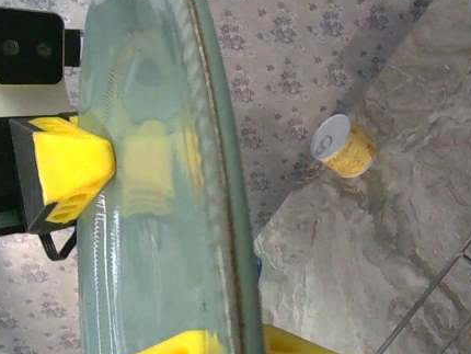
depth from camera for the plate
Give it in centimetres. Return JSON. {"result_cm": 15.7}
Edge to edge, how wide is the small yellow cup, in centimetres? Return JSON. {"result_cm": 9.5}
